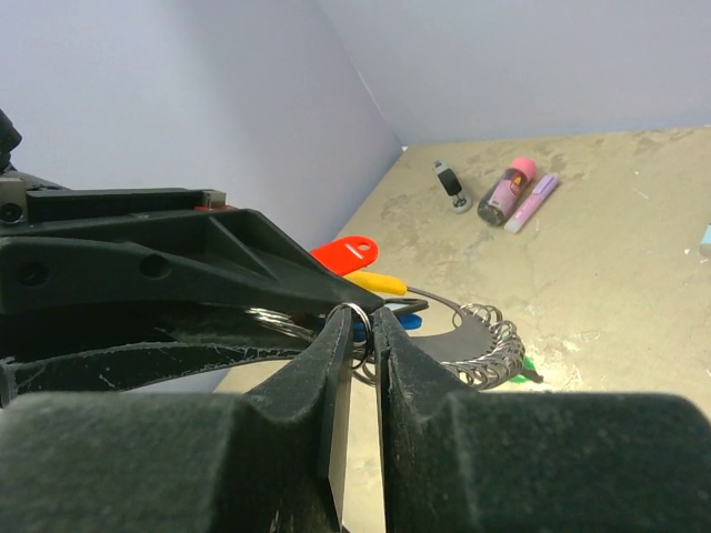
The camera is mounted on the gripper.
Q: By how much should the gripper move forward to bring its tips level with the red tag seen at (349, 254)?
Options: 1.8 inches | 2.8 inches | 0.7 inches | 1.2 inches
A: 1.8 inches
